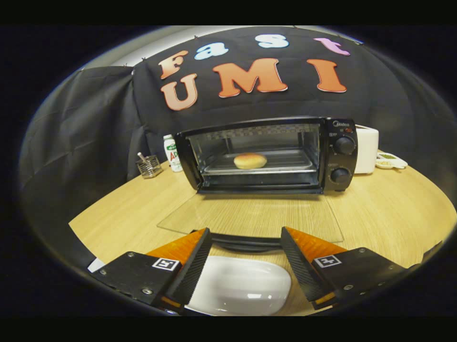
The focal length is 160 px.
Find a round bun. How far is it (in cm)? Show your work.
Pixel: (250, 160)
Edge pixels: (233, 161), (266, 161)
Span in the image = 266 − 233 = 33 px
Physical span ≈ 7.1 cm
Distance from the camera = focal length × physical span ÷ span in the image = 160 × 7.1 ÷ 33 = 34.4 cm
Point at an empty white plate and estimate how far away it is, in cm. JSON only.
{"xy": [240, 285], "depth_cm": 15.1}
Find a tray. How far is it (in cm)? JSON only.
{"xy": [288, 164], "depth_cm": 32.3}
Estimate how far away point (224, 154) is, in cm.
46.4
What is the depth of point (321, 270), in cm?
6.4
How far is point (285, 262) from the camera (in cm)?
18.5
